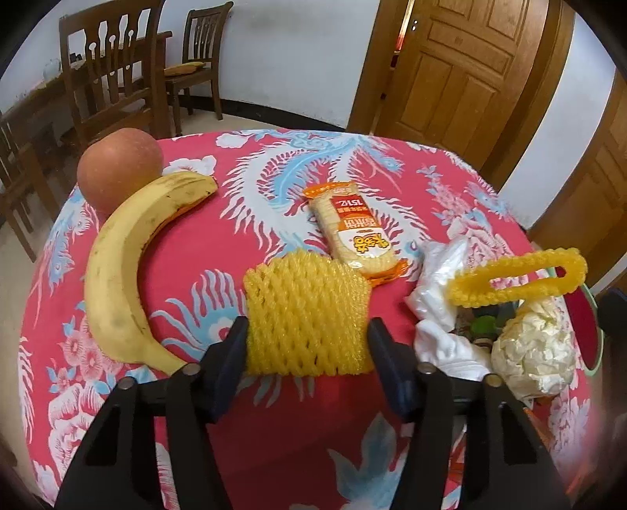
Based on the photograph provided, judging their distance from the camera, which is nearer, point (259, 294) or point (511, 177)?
point (259, 294)

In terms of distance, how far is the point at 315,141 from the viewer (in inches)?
10.36

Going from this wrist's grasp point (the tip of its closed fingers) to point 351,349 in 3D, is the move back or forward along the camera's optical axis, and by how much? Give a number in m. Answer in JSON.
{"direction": "back", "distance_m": 0.023}

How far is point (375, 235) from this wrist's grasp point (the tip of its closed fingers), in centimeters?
6.9

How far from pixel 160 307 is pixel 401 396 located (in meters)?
0.132

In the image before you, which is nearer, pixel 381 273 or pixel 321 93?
pixel 381 273

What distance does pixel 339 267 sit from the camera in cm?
12.2

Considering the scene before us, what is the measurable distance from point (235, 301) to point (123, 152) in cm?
13.3

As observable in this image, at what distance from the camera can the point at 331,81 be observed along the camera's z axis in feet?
3.591

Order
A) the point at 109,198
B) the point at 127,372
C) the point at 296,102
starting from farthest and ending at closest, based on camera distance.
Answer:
the point at 296,102 → the point at 109,198 → the point at 127,372

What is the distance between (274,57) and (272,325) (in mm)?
1616

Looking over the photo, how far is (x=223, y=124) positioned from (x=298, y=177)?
63.29 inches

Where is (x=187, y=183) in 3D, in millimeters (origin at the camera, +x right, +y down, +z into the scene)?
(-88, -54, 148)

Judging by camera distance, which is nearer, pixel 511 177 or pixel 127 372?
pixel 127 372

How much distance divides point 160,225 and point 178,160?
0.112 metres

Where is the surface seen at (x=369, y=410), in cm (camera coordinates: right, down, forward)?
(3.1, 8.0, 10.8)

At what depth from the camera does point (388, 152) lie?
280 mm

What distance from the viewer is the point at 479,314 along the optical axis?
13.6 cm

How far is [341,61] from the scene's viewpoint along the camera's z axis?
3.210 ft

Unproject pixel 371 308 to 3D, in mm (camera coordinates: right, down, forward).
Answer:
(37, 30, 145)

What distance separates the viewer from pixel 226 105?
1.459m

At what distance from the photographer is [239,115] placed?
4.891 feet

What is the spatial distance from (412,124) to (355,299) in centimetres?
167.2

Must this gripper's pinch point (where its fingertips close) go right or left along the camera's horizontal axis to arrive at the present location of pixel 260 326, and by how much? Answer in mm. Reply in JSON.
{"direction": "left", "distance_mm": 23}

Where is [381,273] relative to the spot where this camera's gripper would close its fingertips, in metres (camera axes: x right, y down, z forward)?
(0.042, -0.027, 0.010)

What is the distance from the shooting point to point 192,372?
6.9cm

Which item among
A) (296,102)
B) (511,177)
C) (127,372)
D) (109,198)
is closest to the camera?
(127,372)
